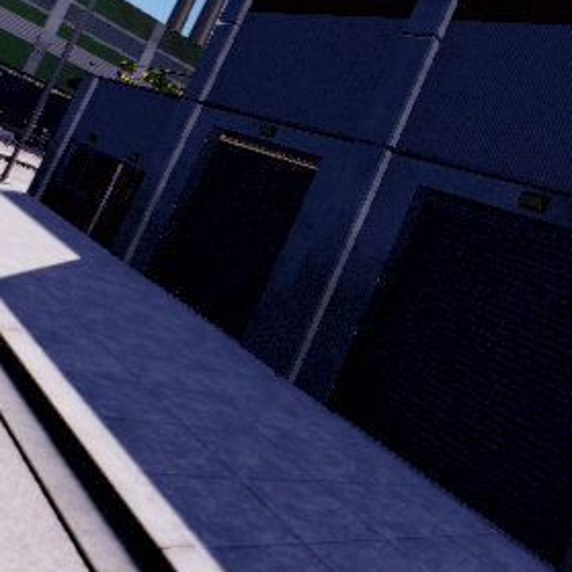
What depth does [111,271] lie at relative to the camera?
17.1 m

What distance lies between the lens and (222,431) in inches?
357

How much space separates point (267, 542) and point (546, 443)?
4870 mm

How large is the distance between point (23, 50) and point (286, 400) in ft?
175

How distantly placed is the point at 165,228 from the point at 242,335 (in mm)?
4702

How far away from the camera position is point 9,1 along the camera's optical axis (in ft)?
177

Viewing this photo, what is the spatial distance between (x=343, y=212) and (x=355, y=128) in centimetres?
207

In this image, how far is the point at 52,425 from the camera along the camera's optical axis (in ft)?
25.5

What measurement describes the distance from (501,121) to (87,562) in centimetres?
891

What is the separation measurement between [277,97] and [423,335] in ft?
25.6

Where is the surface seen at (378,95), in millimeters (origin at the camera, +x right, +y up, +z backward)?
(1937, 4020, -13265)

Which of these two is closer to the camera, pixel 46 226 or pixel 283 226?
pixel 283 226

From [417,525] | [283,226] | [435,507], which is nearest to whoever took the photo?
[417,525]

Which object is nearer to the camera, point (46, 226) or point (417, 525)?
point (417, 525)

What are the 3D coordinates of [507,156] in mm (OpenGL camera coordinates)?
(3832, 2231, -10713)

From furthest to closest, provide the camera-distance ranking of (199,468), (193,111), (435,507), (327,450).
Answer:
(193,111), (327,450), (435,507), (199,468)

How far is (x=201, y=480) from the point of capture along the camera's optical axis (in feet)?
24.3

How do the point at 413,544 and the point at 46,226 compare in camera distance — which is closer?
the point at 413,544

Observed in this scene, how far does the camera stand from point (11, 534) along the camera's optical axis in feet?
19.4

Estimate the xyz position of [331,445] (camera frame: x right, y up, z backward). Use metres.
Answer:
(0.74, -2.30, -10.19)

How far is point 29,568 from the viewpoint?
558 centimetres

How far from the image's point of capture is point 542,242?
10228 mm

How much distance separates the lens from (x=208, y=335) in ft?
47.0
